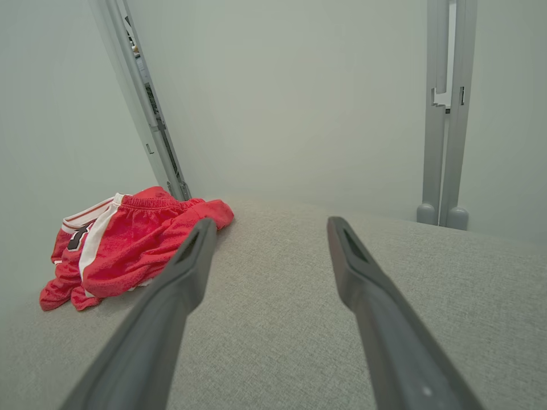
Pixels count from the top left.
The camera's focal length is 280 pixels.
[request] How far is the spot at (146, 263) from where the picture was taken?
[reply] about 35.4 cm
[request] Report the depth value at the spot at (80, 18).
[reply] about 74.2 cm
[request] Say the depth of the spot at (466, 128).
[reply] about 57.7 cm
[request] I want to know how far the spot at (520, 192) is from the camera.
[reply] about 56.7 cm
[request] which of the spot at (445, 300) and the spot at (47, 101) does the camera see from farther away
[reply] the spot at (47, 101)
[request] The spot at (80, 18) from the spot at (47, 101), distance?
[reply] about 25.5 cm
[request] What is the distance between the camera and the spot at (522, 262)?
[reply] about 30.2 cm
